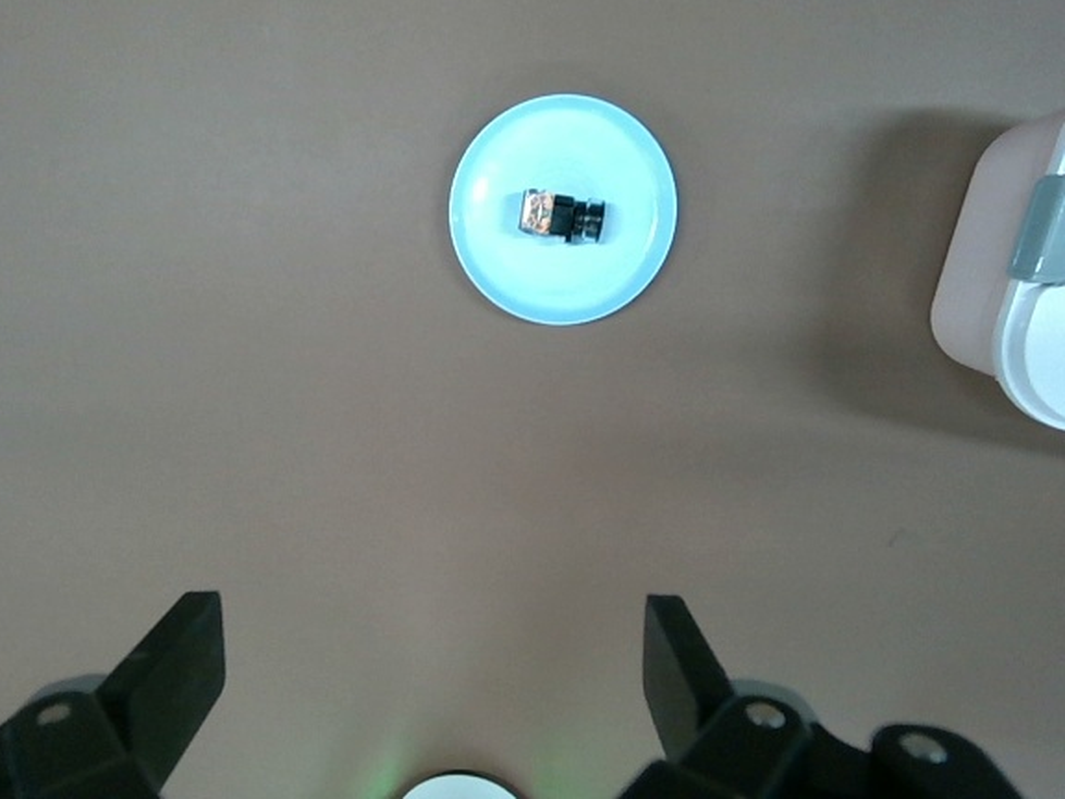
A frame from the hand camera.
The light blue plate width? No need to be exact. 19 centimetres
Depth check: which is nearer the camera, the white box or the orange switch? the white box
